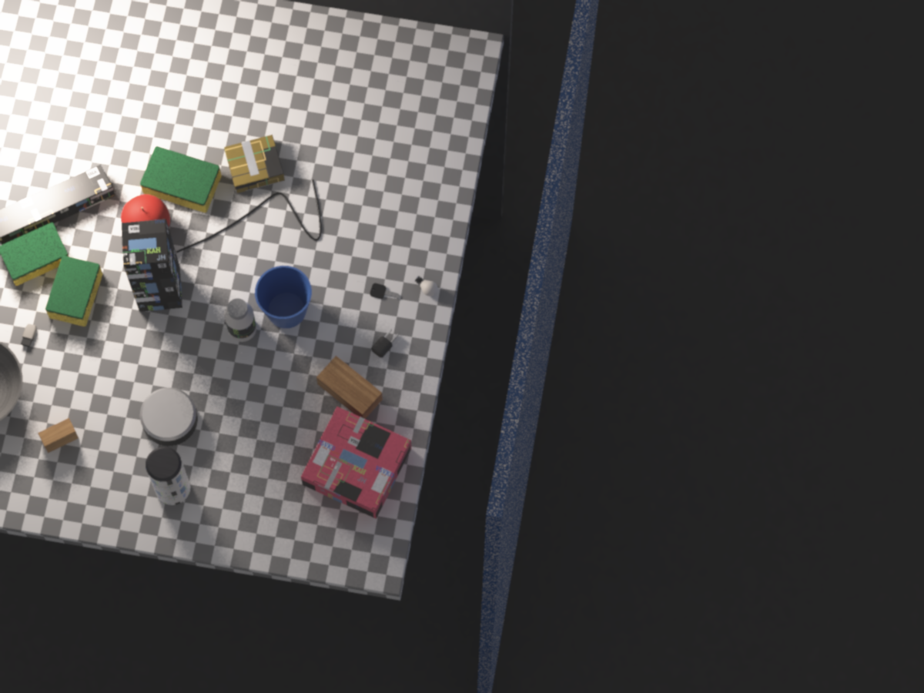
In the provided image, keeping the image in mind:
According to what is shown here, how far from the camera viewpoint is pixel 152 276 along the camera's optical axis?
361.5cm

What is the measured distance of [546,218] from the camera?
3.198 meters

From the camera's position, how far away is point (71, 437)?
3.661m

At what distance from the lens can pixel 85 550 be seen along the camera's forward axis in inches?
174.08

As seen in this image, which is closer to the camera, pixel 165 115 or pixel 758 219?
pixel 165 115

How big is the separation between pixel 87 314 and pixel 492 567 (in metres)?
0.827

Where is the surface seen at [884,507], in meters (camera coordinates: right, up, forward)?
(0.778, -0.296, 4.456)

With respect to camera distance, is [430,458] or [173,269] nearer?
[173,269]

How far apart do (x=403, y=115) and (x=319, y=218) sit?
22.1cm

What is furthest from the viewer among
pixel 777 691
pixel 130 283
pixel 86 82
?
pixel 777 691

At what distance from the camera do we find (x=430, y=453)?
14.719 ft

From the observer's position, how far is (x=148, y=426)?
3.647 meters

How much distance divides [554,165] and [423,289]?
571 millimetres

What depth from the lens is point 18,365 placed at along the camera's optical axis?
366.6 centimetres

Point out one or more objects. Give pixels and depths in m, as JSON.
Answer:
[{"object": "block", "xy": [58, 435], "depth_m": 3.643}, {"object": "sponge", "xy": [33, 253], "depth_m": 3.744}]

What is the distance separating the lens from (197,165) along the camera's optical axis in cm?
379.0

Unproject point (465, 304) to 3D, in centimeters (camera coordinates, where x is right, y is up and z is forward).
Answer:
(0.7, 8.0, 458.6)

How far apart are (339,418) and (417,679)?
2.832 ft
